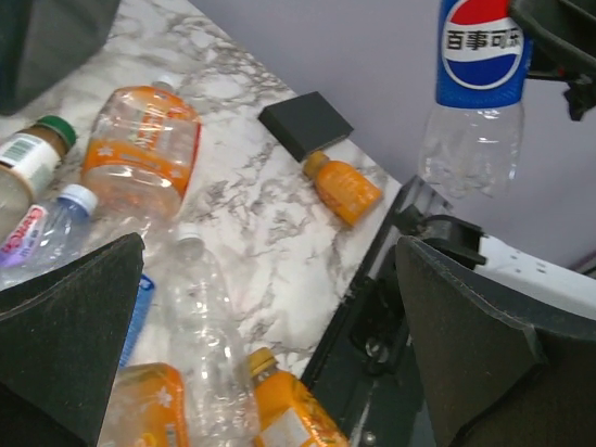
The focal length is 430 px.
To make the Pepsi bottle seen at (471,145) as far from the camera as the orange juice bottle seen at (343,189), which way would the Pepsi bottle seen at (471,145) need to move, away from the camera or toward the camera?
Away from the camera.

Considering only the Pepsi bottle seen at (471,145) and the orange juice bottle seen at (343,189), is the Pepsi bottle seen at (471,145) in the foreground or the background?
The foreground.

If a detector's box for the Pepsi bottle seen at (471,145) landed squarely on the orange juice bottle seen at (343,189), is the box displaced to the right or left of where it belongs?
Left.

Moving a pointer leftward across the image, is the Pepsi bottle seen at (471,145) reached after the orange juice bottle seen at (343,189)?
No.

